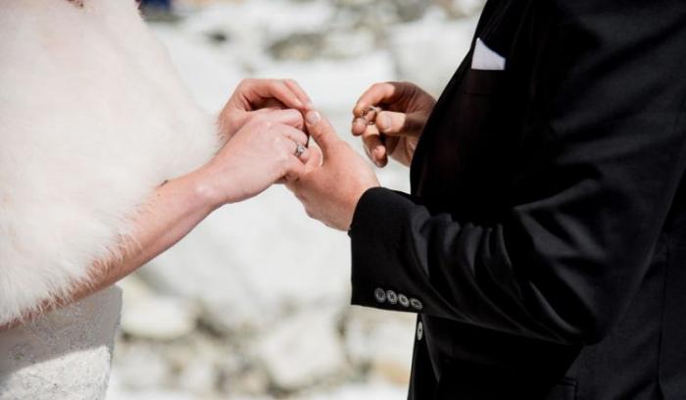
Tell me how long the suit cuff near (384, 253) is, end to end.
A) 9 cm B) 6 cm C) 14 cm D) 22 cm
C) 14 cm
